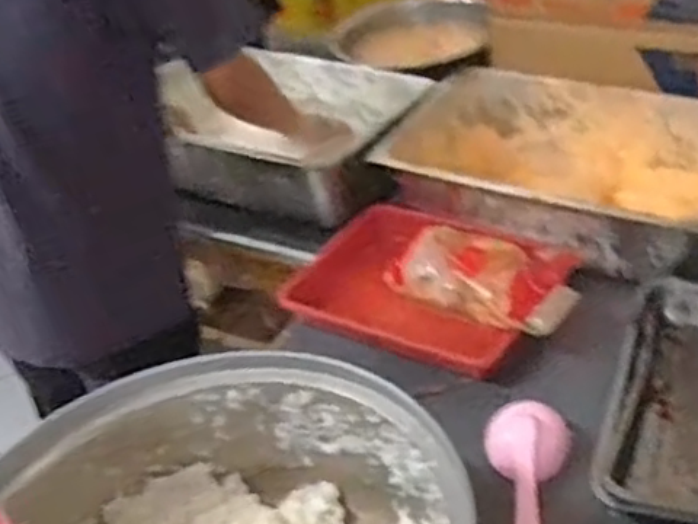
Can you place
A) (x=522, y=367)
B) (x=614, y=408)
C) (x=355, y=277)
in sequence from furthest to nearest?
1. (x=355, y=277)
2. (x=522, y=367)
3. (x=614, y=408)

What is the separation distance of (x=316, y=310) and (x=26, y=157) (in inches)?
16.15

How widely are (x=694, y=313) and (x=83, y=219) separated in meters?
0.835

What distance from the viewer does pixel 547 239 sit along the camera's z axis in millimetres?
1203

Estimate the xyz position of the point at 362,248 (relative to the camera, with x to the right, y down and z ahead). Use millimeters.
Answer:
(26, -19, 1326)

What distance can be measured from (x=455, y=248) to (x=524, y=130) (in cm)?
35.5

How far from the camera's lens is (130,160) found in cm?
126.0

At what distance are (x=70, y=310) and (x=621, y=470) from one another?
0.781 m

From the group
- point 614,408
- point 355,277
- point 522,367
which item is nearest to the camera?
point 614,408

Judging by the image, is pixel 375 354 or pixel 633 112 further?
pixel 633 112

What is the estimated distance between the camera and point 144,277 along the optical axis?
131.7 centimetres

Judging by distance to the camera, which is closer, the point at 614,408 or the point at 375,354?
the point at 614,408

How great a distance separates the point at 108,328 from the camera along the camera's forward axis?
130.1cm

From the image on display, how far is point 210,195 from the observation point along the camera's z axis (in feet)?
4.755

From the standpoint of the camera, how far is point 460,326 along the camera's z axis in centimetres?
116.9

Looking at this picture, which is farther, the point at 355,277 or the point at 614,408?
the point at 355,277

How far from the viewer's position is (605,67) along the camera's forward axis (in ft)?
4.424

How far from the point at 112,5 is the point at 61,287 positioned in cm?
37.7

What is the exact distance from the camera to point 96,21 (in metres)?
1.175

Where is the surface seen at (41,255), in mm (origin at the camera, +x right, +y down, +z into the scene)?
(-397, -4, 1225)

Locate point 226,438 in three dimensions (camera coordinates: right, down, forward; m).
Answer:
(-0.127, 0.190, 0.943)

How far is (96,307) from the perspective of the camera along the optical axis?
1.286m

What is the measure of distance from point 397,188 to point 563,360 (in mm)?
380
